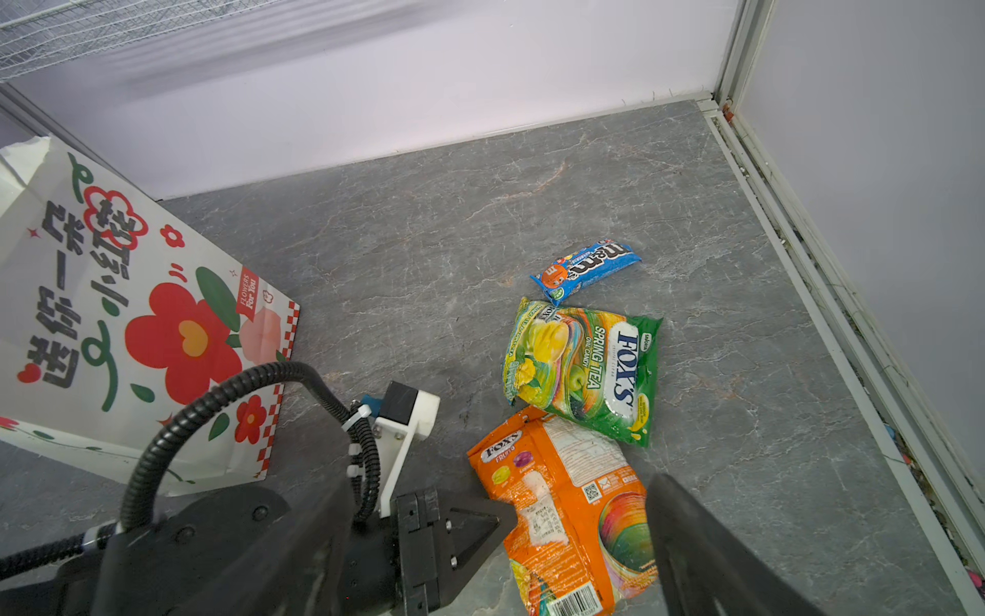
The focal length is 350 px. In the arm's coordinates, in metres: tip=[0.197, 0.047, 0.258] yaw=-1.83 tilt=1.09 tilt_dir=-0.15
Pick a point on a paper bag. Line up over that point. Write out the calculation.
Paper bag: at (134, 320)
Spot straight below the gripper: (552, 533)
Error right in the picture ≈ -0.311 m
Error up in the picture ≈ 0.134 m
Picture right, in the arm's axes = (cos(yaw), sin(yaw)) = (cos(-1.83), sin(-1.83)) = (-0.256, -0.967)
Picture up, in the arm's axes = (-sin(yaw), cos(yaw)) = (0.967, -0.256)
Move = error right * picture right + error up * picture up = -0.311 * (-0.256, -0.967) + 0.134 * (0.967, -0.256) = (0.209, 0.266) m
Target = tip + move = (0.197, 0.047) + (0.209, 0.266) = (0.406, 0.313) m
Length of the move = sqrt(0.209^2 + 0.266^2) = 0.338 m
Lined up to begin with (within 0.02 m)? 0.338 >= 0.02, so no
